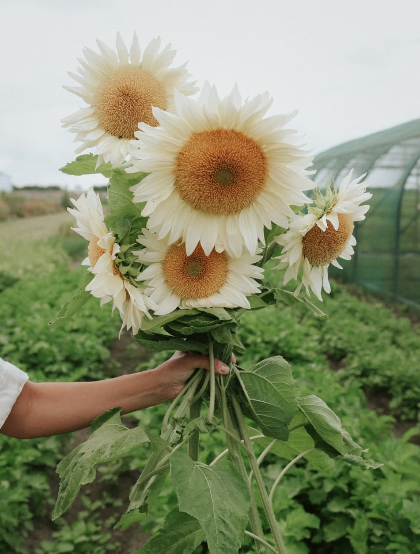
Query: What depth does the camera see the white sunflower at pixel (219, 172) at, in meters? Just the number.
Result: 0.766
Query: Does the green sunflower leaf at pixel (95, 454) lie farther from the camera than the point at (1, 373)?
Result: no
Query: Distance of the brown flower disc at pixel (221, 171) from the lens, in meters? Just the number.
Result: 0.766
